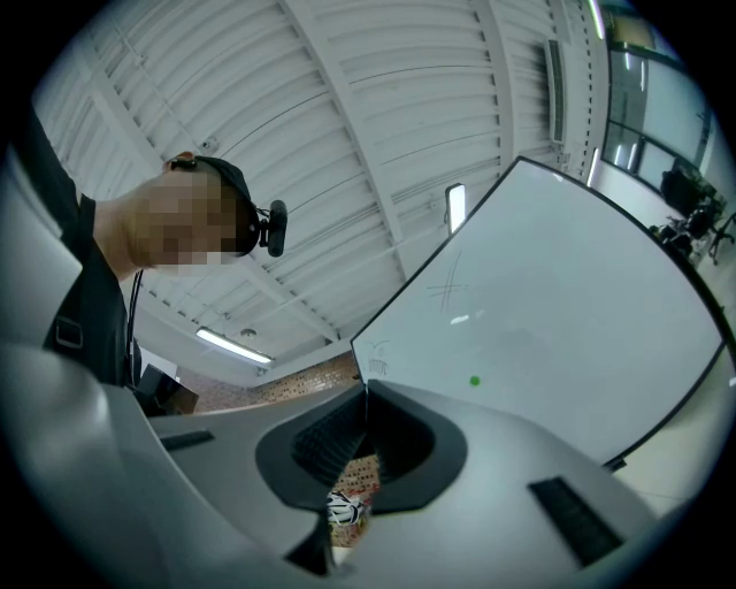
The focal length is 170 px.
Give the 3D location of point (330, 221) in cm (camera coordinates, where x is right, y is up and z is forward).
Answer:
(-36.3, 70.0, 162.8)

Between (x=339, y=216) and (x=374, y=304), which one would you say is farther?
(x=374, y=304)

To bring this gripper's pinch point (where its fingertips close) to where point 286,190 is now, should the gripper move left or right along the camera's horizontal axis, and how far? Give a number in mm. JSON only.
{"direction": "left", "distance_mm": 686}

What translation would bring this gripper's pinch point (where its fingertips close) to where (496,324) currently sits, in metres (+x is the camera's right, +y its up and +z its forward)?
(0.387, -0.044, 0.332)

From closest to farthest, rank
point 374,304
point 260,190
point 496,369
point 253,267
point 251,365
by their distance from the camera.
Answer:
point 496,369, point 260,190, point 253,267, point 374,304, point 251,365

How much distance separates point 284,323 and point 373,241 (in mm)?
1836

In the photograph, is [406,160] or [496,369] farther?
[406,160]

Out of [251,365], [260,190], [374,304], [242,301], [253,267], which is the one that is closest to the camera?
[260,190]

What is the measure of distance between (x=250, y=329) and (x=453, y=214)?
2.67 m

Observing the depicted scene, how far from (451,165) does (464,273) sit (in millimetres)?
1666

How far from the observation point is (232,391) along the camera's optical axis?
3113 mm

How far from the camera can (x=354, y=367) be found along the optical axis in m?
2.58

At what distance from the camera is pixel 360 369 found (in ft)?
2.83

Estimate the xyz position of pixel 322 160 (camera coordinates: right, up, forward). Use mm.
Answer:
(-369, 1087, 1208)

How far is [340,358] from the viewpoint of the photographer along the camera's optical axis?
275.3 centimetres

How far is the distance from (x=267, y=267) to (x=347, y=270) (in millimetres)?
912

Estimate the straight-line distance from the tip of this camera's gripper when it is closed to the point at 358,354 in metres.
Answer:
0.85

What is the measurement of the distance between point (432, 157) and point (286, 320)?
279.6 centimetres

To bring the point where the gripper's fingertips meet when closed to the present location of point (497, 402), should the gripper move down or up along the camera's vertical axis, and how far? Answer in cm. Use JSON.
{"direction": "down", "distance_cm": 25.8}

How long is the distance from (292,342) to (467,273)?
3.12m

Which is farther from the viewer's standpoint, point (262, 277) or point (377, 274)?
point (377, 274)

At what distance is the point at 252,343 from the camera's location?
2.65m

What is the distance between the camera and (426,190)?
163.9 centimetres

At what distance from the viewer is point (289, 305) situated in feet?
6.67

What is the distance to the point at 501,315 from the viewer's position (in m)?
0.43

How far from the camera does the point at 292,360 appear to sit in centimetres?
305.6

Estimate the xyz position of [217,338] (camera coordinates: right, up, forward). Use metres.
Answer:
(-1.850, -0.579, 1.720)
